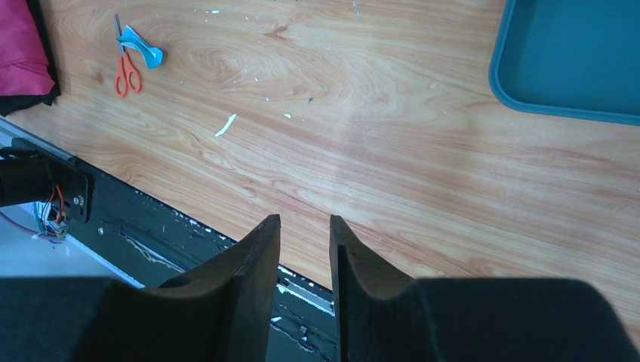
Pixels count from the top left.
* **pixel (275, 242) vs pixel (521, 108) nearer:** Pixel (275, 242).
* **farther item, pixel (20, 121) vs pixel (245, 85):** Pixel (20, 121).
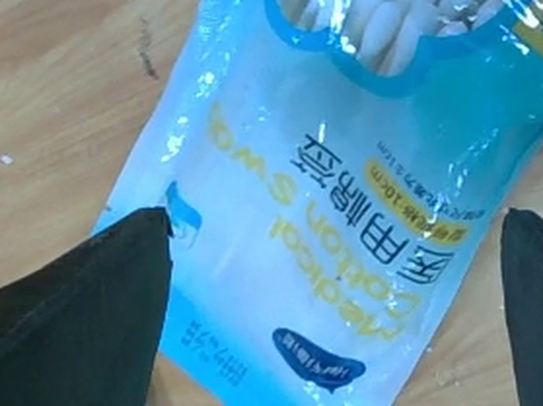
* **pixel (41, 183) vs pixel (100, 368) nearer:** Pixel (100, 368).
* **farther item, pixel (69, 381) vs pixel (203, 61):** Pixel (203, 61).
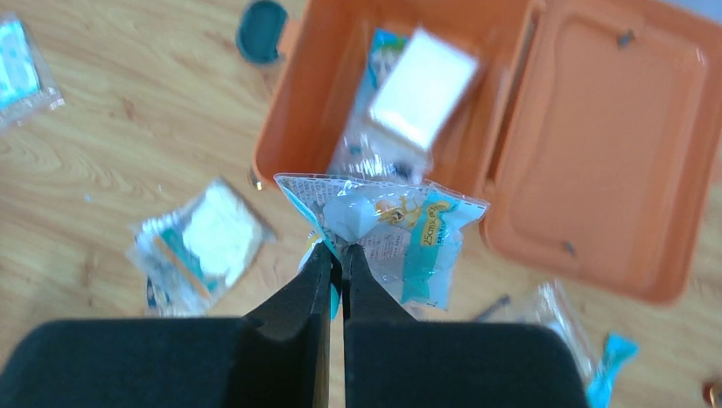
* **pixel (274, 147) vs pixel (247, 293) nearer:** Pixel (274, 147).
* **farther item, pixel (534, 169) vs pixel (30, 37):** Pixel (30, 37).
